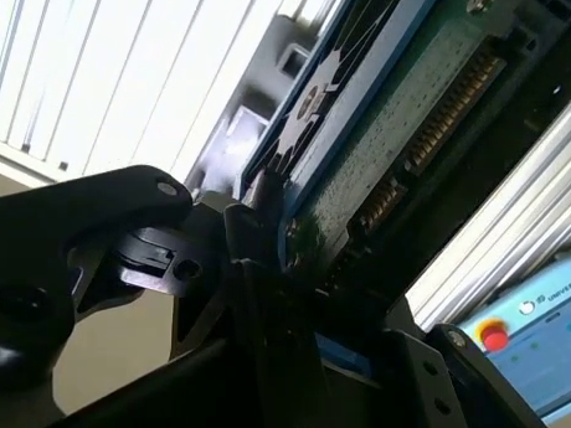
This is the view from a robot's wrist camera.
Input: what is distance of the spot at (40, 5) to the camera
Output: The camera is 0.445 m from the spot at (40, 5).
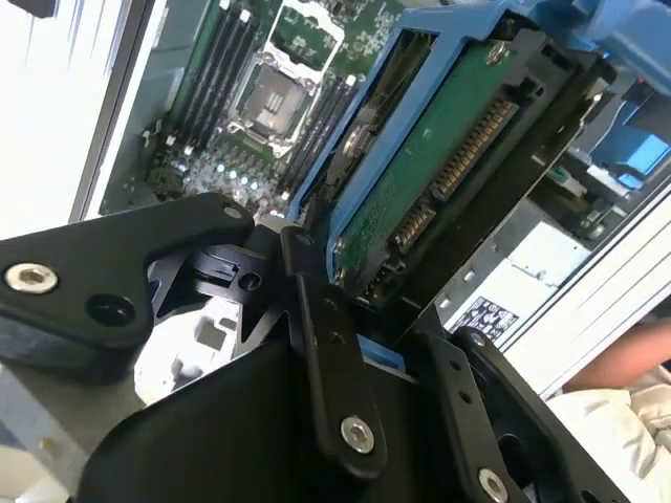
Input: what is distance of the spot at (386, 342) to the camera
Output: The camera is 0.114 m from the spot at (386, 342).
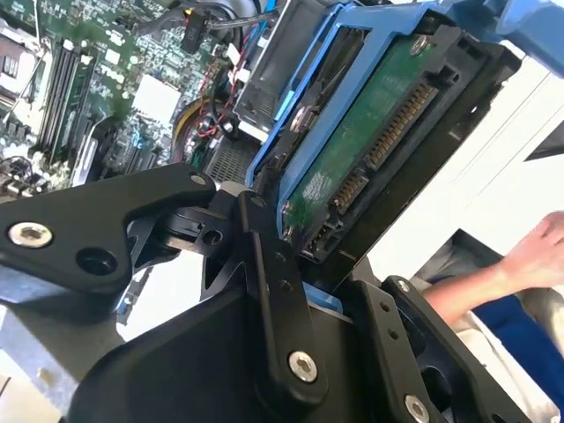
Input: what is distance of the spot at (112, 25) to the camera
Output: The camera is 0.383 m from the spot at (112, 25).
